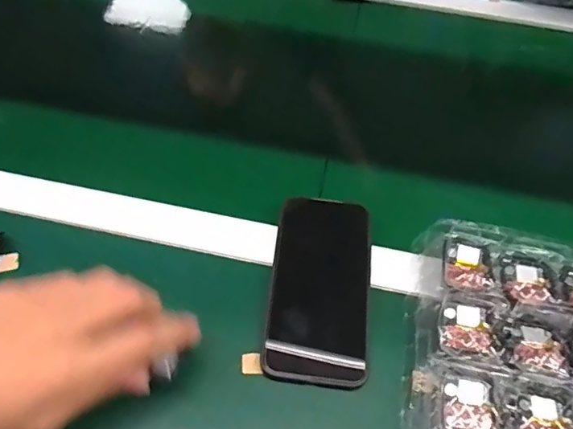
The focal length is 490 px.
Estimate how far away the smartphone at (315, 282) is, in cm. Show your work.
Edges: (336, 200), (312, 384)
Physical size parallel to the image plane ≈ 14.8 cm
Size in the image = √((336 − 312)² + (384 − 200)²) = 186 px
Depth = focal length × physical size ÷ size in the image = 490 × 14.8 ÷ 186 = 39.0 cm
